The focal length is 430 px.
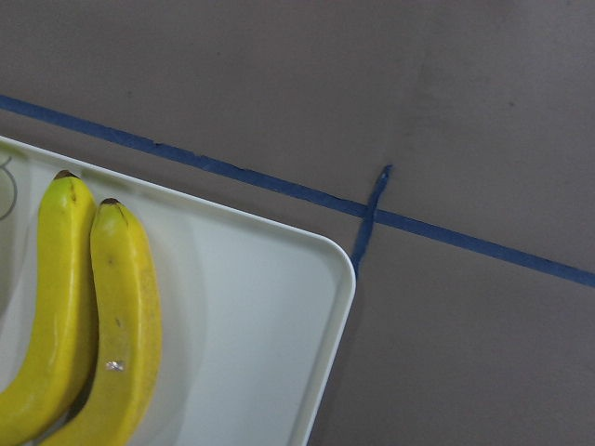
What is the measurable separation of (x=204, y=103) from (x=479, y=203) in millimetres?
217

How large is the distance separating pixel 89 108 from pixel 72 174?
5.1 centimetres

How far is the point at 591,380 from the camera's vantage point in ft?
1.03

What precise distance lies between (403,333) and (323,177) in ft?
0.42

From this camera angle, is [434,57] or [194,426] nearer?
[194,426]

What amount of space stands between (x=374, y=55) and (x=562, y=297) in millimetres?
228

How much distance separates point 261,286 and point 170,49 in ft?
0.62

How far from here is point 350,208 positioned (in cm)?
31.8

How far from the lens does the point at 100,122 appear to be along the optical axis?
318mm

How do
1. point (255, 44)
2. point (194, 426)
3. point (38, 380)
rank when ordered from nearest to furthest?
point (38, 380)
point (194, 426)
point (255, 44)

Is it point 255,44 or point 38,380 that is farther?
point 255,44

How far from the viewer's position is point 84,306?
10.95 inches

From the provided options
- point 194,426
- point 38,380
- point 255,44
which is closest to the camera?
point 38,380

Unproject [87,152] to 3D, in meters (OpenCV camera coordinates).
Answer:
(-0.154, -0.053, 0.316)

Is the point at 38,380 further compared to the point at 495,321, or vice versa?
the point at 495,321

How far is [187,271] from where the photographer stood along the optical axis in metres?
0.31

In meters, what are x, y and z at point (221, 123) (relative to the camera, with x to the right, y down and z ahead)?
(-0.056, -0.076, 0.320)

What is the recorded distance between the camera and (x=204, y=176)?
12.48 inches

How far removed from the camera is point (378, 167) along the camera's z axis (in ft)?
1.05

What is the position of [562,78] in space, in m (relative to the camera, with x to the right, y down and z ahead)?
(0.202, -0.112, 0.329)

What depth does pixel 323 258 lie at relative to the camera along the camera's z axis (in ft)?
1.02

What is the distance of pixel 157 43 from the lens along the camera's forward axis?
0.32 m

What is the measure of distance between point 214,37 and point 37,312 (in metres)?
0.23
